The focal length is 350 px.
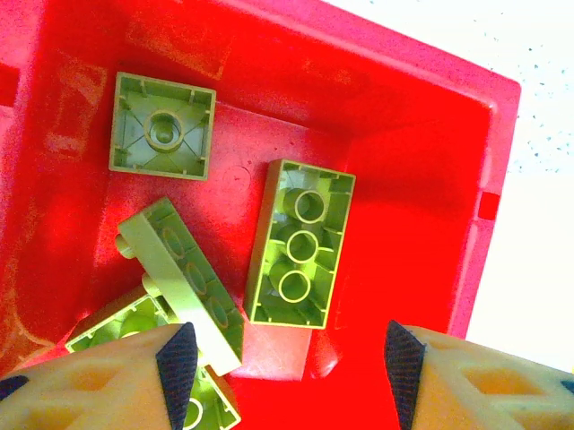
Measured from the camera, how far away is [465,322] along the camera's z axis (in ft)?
0.317

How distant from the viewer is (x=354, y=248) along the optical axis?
14.5cm

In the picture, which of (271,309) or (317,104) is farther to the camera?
(271,309)

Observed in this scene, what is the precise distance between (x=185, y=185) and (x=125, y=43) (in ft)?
0.192

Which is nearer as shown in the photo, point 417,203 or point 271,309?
point 417,203

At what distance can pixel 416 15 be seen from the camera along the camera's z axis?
169 millimetres

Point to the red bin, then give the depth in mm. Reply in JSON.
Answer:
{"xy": [466, 179], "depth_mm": 98}

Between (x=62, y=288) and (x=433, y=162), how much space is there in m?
0.121

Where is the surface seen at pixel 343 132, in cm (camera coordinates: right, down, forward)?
(2.4, -3.5, 14.7)

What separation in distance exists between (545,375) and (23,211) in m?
0.104

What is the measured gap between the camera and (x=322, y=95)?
11.0 cm

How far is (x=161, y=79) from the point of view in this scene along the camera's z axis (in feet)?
0.397

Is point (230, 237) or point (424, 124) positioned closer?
point (424, 124)

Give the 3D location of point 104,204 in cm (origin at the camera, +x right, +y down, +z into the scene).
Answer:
(-6.9, -0.4, 13.1)

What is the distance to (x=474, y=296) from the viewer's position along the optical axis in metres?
0.096

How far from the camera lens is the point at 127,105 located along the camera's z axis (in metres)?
0.116

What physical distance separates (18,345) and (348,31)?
0.105 m

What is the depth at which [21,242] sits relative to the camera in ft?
0.235
